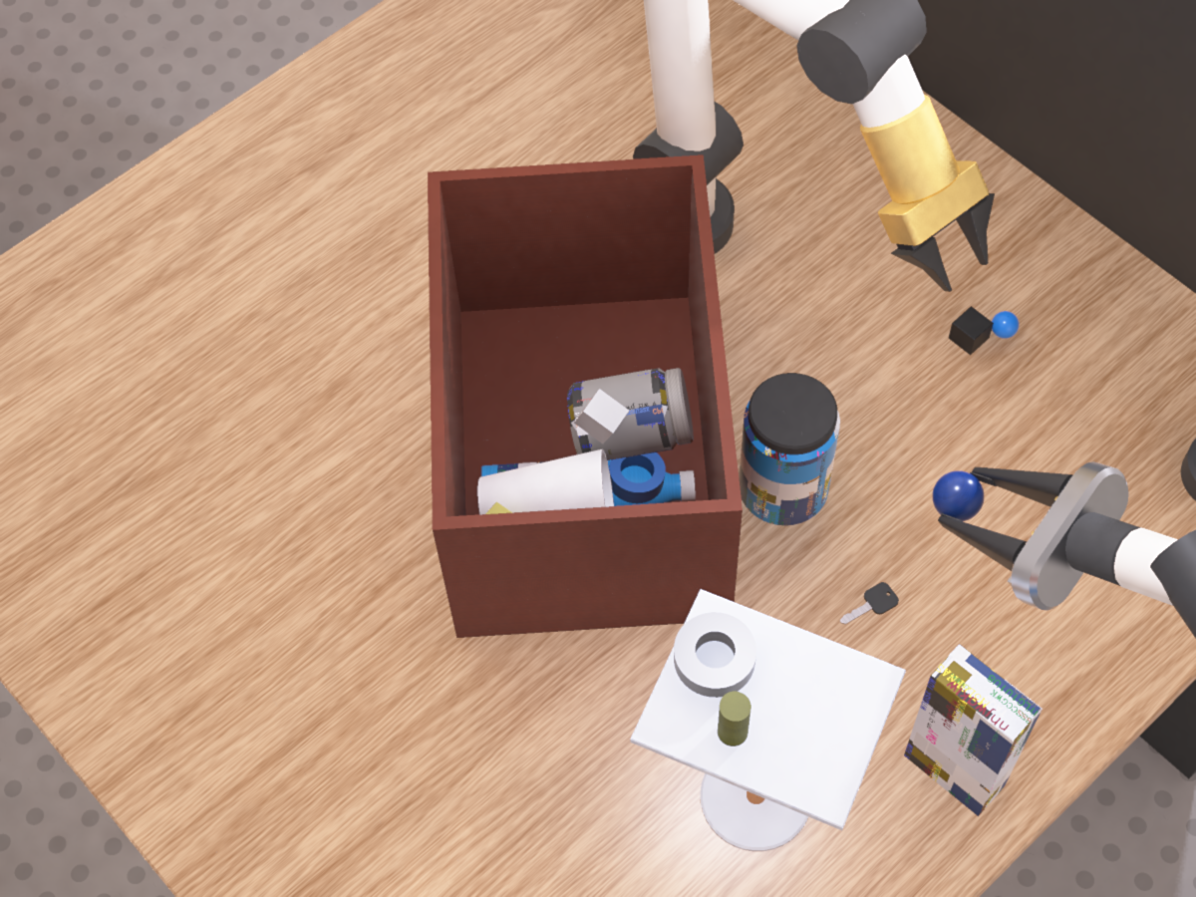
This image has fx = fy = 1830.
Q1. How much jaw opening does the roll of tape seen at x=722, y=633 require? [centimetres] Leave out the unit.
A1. 6

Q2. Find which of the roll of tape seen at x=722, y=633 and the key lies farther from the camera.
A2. key

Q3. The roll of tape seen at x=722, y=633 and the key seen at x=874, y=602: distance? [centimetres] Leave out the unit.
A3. 31

